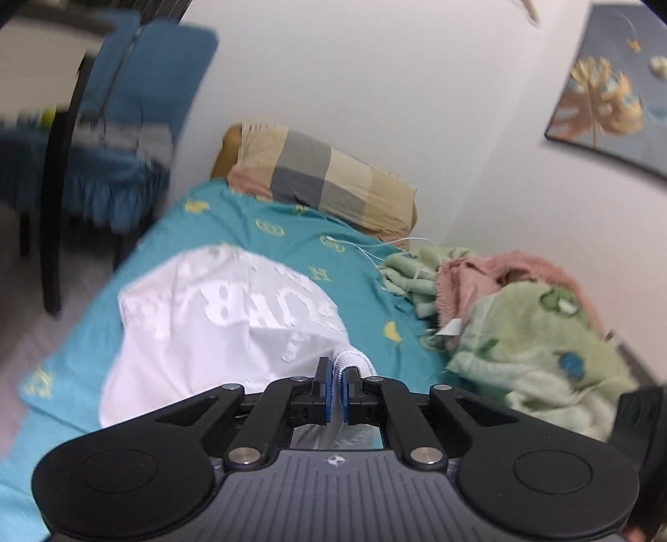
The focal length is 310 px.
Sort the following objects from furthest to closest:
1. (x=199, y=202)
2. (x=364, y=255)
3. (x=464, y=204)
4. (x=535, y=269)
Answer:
(x=464, y=204)
(x=364, y=255)
(x=199, y=202)
(x=535, y=269)

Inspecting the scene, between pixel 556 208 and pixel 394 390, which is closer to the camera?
pixel 394 390

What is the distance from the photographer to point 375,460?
0.059 m

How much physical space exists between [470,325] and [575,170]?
0.883 meters

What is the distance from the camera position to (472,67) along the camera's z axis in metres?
1.075

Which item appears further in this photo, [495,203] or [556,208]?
[495,203]

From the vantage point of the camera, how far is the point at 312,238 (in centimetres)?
81.8

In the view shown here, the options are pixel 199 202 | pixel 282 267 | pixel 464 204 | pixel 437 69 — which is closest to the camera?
pixel 282 267

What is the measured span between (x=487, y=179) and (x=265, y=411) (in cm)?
156.1

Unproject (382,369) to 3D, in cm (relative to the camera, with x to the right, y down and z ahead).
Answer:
(7.2, 11.9, 46.6)

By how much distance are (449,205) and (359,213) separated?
2.044ft

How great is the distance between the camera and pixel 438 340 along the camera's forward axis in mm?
659

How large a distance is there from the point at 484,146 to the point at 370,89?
24.96 inches

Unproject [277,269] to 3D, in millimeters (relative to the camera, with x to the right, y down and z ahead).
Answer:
(-74, -28, 392)

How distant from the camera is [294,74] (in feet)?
3.319

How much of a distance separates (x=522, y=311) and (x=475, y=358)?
0.419 feet

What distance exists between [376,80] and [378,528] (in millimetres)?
1393

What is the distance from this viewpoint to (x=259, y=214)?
2.619ft

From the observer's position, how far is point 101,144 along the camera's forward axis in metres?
0.650

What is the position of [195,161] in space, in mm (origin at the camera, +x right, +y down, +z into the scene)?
(-577, -535, 1113)

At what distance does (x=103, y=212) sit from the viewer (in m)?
0.752

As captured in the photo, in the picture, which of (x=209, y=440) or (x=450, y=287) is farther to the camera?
(x=450, y=287)

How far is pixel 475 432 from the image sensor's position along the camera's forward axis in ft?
0.217
